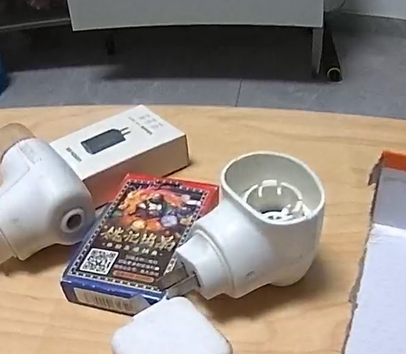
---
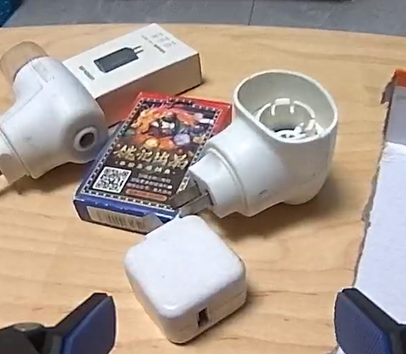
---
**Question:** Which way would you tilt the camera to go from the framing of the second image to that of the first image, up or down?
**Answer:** Up.

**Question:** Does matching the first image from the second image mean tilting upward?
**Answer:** Yes.

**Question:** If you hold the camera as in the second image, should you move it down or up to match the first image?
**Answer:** Up.

